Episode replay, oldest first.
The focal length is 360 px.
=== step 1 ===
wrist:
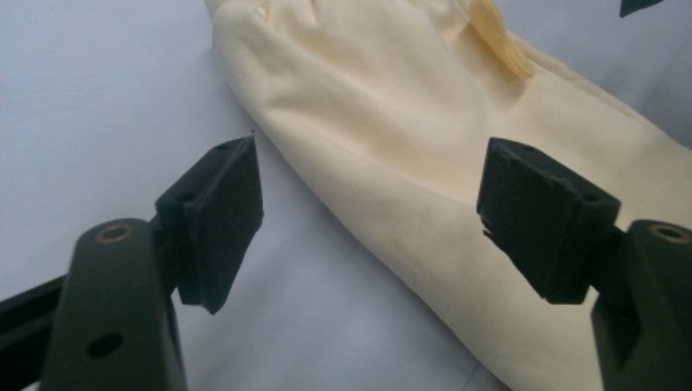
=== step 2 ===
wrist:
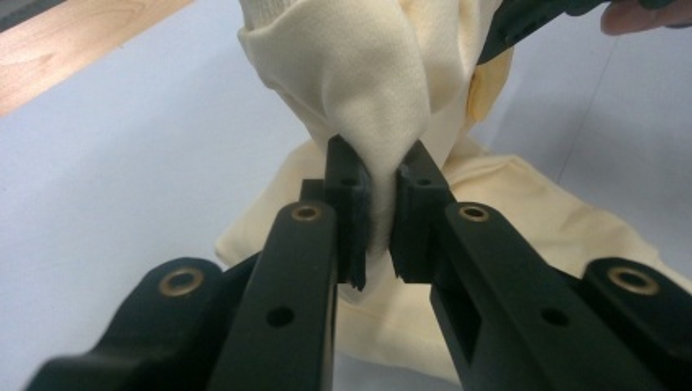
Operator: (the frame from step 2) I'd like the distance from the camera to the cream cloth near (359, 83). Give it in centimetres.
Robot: 9.1
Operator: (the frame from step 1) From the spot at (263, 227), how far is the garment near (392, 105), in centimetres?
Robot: 7.8
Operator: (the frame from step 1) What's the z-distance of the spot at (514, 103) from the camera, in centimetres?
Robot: 18.5
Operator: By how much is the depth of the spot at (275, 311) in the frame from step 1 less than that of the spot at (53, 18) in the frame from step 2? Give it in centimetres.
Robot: 14.5
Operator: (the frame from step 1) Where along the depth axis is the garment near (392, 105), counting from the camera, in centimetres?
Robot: 15.7
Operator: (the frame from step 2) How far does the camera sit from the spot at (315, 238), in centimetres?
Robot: 7.1
